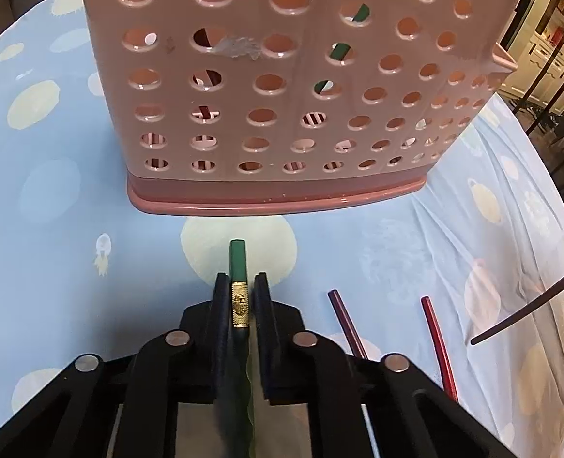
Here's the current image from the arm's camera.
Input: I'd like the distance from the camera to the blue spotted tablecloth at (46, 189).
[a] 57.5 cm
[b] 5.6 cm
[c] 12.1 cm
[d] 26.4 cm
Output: [c] 12.1 cm
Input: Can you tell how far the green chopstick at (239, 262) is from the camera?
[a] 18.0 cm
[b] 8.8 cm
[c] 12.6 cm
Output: [c] 12.6 cm
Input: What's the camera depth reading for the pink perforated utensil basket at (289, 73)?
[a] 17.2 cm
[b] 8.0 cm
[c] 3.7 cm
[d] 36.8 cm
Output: [b] 8.0 cm
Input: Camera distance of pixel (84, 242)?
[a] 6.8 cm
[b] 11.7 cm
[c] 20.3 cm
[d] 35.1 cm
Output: [b] 11.7 cm
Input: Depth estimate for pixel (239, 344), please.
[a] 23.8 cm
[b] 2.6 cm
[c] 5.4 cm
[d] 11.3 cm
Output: [d] 11.3 cm
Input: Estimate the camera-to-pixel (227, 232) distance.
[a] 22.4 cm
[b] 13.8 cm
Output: [b] 13.8 cm
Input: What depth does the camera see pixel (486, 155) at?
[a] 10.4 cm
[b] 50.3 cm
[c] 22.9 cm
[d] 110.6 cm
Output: [c] 22.9 cm
